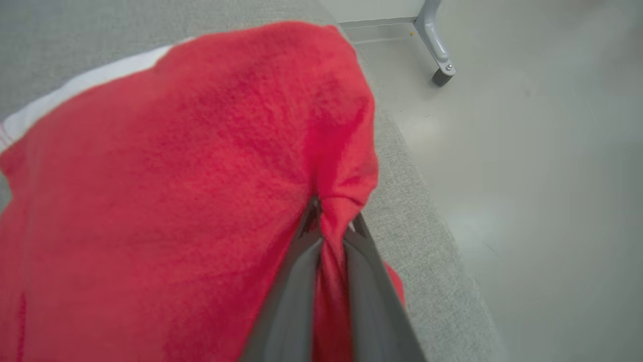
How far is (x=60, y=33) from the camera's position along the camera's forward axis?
0.539 feet

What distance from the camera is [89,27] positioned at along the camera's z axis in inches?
6.74

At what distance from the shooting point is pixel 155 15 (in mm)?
188

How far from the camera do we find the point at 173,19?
0.625ft

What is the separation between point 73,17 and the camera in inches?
6.79

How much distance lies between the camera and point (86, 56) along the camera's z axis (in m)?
0.162

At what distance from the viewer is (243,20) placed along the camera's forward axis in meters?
0.208

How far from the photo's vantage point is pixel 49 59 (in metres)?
0.155
